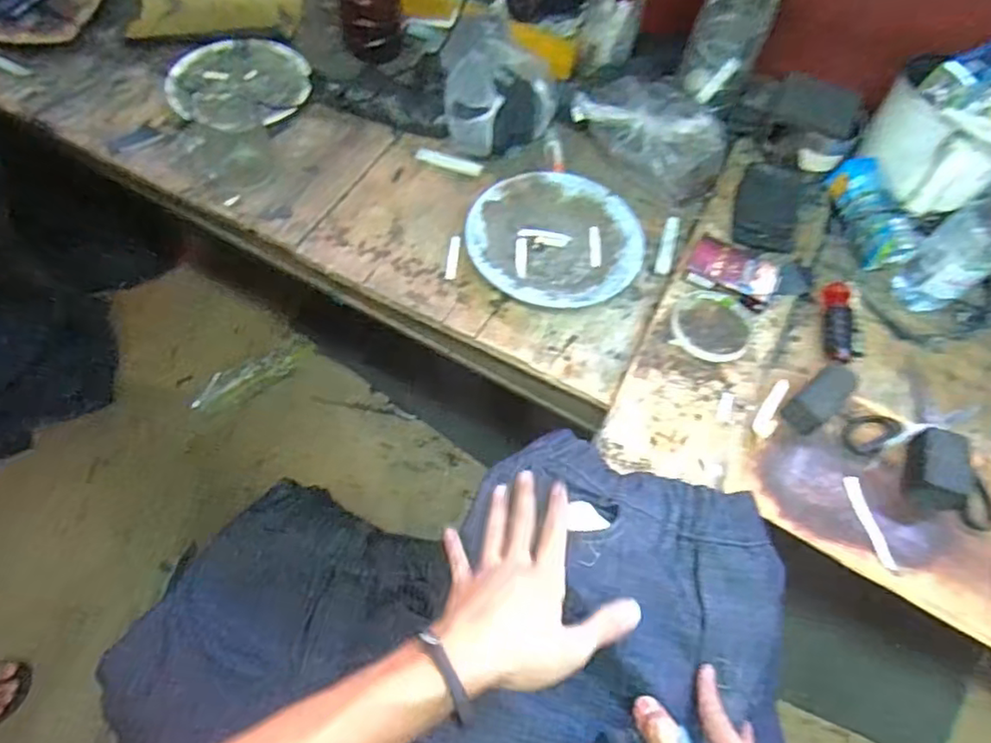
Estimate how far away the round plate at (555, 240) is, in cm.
71.1
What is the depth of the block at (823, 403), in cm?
61.7
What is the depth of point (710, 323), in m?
0.661
